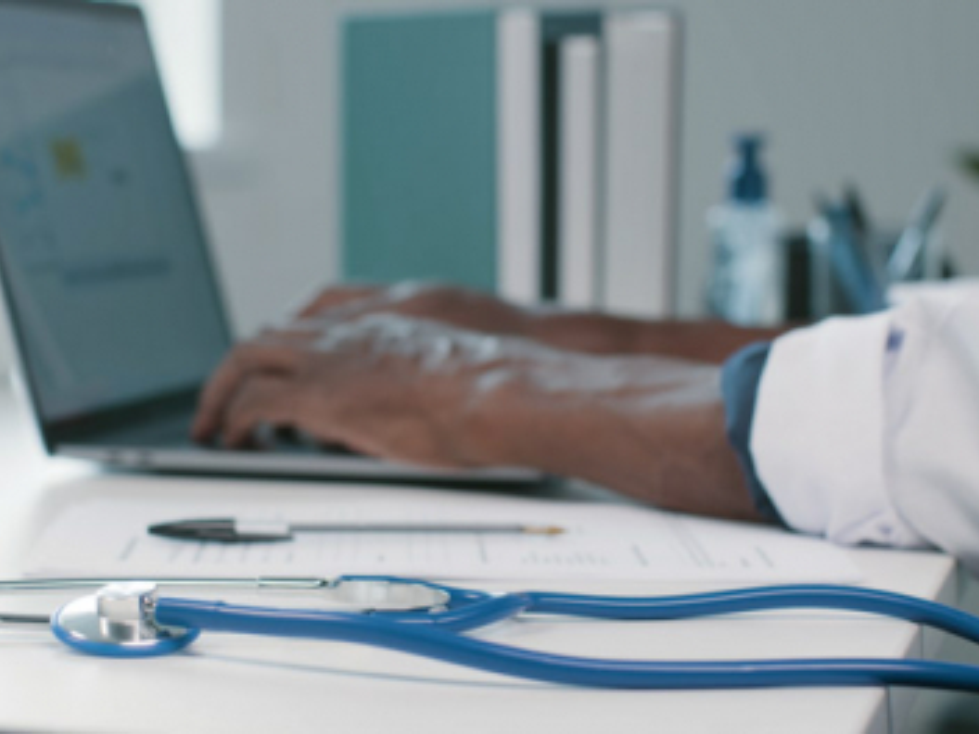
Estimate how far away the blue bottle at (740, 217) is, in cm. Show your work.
Opposite edges: (746, 133), (745, 325)
Physical span across the line of sight ≈ 14.9 cm
Apparent span = √((746 − 745)² + (325 − 133)²) = 192 px
Focal length ≈ 2750 px
Depth = focal length × physical span ÷ apparent span = 2750 × 14.9 ÷ 192 = 213.4 cm
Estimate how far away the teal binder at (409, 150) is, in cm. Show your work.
Opposite edges: (419, 13), (418, 279)
Physical span across the line of sight ≈ 18.4 cm
Apparent span = √((419 − 418)² + (279 − 13)²) = 266 px
Depth = focal length × physical span ÷ apparent span = 2750 × 18.4 ÷ 266 = 190.2 cm
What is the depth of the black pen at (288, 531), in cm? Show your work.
Opposite edges: (146, 528), (564, 528)
Physical span across the line of sight ≈ 19.0 cm
Apparent span = 564 − 146 = 418 px
Depth = focal length × physical span ÷ apparent span = 2750 × 19.0 ÷ 418 = 125.0 cm
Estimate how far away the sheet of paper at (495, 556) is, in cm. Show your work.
Opposite edges: (34, 540), (842, 551)
Physical span across the line of sight ≈ 36.6 cm
Apparent span = √((842 − 34)² + (551 − 540)²) = 808 px
Depth = focal length × physical span ÷ apparent span = 2750 × 36.6 ÷ 808 = 124.6 cm
